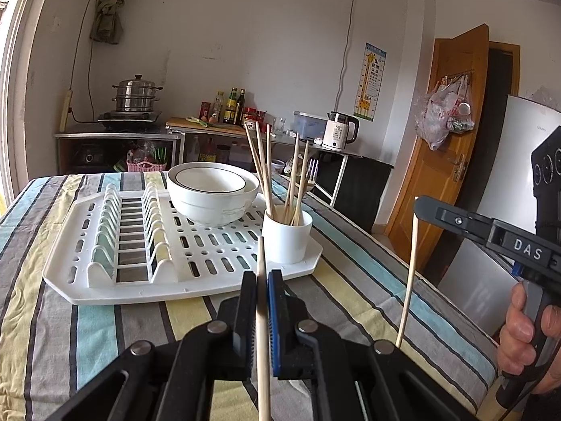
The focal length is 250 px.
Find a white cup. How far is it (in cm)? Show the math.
Position in the image: (285, 243)
Opposite edges: (263, 237), (309, 237)
Span in pixels = 309 - 263 = 46 px
Actual span ≈ 6.3 cm
Distance = focal length · actual span / span in pixels = 250 · 6.3 / 46 = 34.2 cm
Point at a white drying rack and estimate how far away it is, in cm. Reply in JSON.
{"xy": [122, 246], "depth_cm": 30.5}
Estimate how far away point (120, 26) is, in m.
1.096
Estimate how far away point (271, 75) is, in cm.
155.7
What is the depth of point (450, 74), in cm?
126.3
